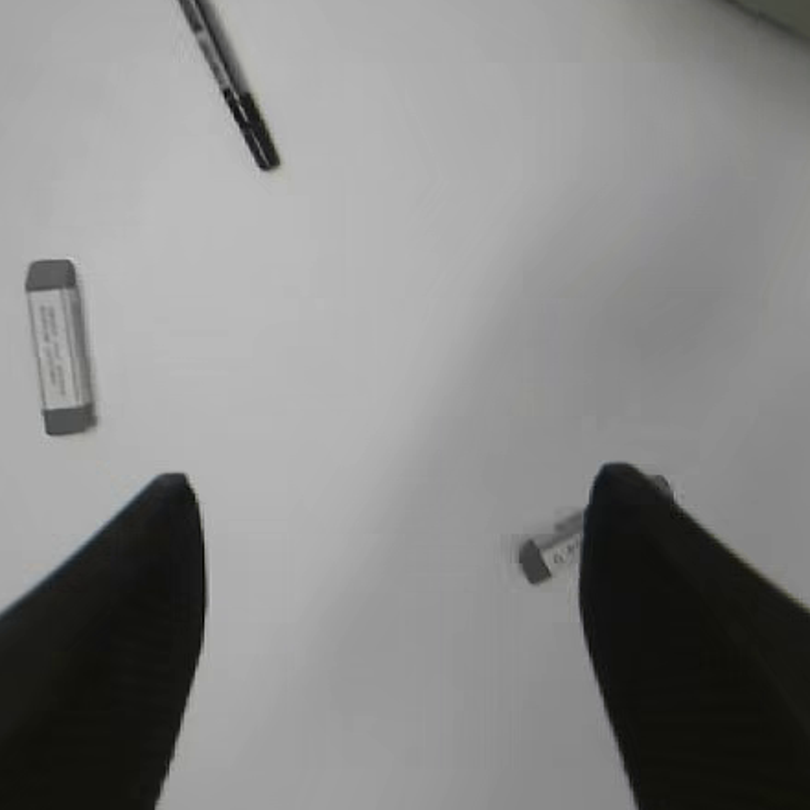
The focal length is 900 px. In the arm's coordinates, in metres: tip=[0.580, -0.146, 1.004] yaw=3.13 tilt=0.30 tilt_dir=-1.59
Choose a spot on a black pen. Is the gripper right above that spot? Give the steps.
Black pen: pixel (207, 28)
Going straight down, the gripper lands at: (386, 347)
Error right in the picture ≈ -0.063 m
Error up in the picture ≈ 0.114 m
Picture right, in the arm's axes = (cos(yaw), sin(yaw)) = (cos(3.13), sin(3.13)) = (-1.000, 0.012)
Picture up, in the arm's axes = (-sin(yaw), cos(yaw)) = (-0.012, -1.000)
Move = error right × picture right + error up × picture up = -0.063 × (-1.000, 0.012) + 0.114 × (-0.012, -1.000) = (0.062, -0.115) m
New position = tip + move = (0.580, -0.146) + (0.062, -0.115) = (0.642, -0.261) m
Length of the move = √(0.062² + (-0.115)²) = 0.131 m
Lined up (within 0.02 m)? 0.131 ≥ 0.02, so no
